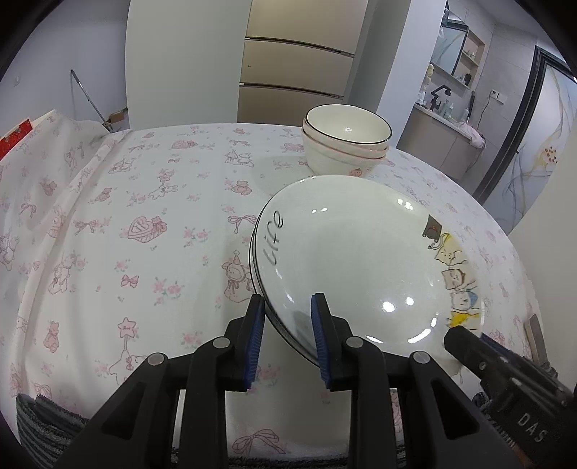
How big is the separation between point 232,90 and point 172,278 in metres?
1.548

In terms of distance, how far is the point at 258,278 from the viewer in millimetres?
127

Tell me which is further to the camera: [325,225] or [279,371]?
[325,225]

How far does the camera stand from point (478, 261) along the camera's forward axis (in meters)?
0.250

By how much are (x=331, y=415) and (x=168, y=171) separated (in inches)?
12.65

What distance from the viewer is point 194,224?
0.205 metres

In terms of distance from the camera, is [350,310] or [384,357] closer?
[384,357]

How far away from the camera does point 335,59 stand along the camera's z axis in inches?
29.71

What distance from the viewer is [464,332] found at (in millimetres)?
96

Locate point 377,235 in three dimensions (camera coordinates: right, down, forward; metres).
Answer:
(0.087, -0.008, 0.203)

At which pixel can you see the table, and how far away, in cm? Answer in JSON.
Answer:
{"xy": [144, 202], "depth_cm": 21.3}

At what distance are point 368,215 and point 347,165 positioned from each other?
0.246ft

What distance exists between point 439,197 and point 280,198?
1.190 ft

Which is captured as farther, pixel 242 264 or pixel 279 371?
pixel 242 264

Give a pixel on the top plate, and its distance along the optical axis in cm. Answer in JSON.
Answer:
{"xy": [353, 260], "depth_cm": 18.9}

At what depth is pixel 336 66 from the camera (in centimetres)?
78.4

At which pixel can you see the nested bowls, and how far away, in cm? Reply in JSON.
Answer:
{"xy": [344, 143], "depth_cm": 22.3}

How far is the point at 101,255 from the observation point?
15.8 cm

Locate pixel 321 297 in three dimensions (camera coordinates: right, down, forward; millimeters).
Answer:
(17, 28, 112)

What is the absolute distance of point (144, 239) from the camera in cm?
18.1
